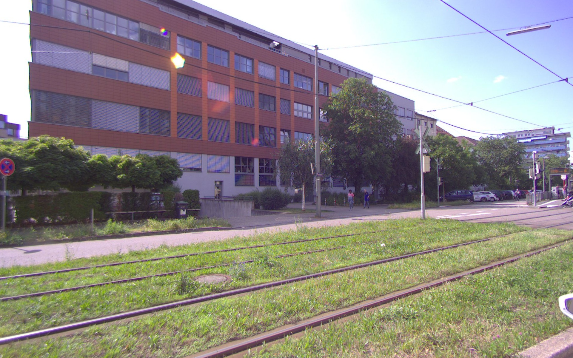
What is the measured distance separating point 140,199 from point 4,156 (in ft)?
20.2

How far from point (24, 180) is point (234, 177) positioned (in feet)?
80.1

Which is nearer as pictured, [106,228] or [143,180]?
[106,228]

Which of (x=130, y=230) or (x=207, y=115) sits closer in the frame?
(x=130, y=230)

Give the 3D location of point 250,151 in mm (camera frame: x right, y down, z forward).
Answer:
(-4978, -3731, 38218)

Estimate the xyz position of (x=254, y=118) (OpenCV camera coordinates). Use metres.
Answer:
(-4.50, -7.92, 38.73)

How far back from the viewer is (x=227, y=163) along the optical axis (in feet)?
119

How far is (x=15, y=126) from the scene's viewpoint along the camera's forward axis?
2904 inches

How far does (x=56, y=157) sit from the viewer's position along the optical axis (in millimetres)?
13255

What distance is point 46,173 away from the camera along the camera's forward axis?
13.0 meters

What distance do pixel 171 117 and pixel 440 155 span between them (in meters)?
30.3

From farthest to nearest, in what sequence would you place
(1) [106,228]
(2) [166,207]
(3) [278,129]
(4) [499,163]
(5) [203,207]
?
(4) [499,163] → (3) [278,129] → (5) [203,207] → (2) [166,207] → (1) [106,228]

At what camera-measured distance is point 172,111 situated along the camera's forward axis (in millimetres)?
32030

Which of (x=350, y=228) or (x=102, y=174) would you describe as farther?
(x=102, y=174)

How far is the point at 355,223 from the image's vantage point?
38.6 feet

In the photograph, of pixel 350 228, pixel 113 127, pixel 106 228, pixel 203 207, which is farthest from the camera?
pixel 203 207

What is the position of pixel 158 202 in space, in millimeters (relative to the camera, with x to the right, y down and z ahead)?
(-7269, 1138, 16375)

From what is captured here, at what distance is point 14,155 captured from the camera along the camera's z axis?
40.9ft

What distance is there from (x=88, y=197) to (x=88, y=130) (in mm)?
16174

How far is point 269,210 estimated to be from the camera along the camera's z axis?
22.6 m

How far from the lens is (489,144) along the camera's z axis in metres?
62.9

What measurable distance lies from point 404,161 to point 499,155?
39.2 meters

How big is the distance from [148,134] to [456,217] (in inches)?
1120
